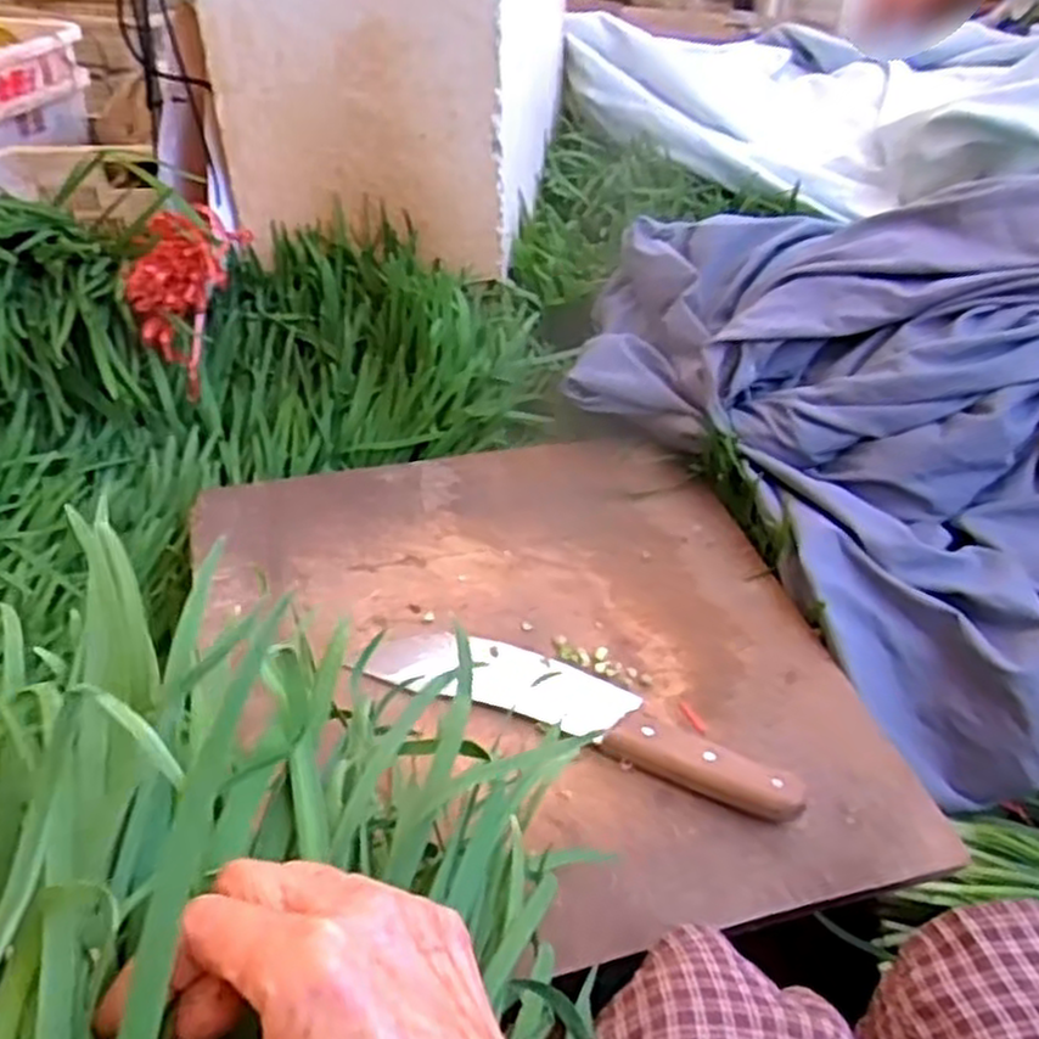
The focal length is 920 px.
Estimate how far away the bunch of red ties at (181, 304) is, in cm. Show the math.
Opposite edges: (246, 232), (191, 397)
True size ≈ 16.3 cm
Size in pixels = √((246 − 191)² + (397 − 232)²) = 174 px
Depth = focal length × true size ÷ size in pixels = 920 × 16.3 ÷ 174 = 86.2 cm
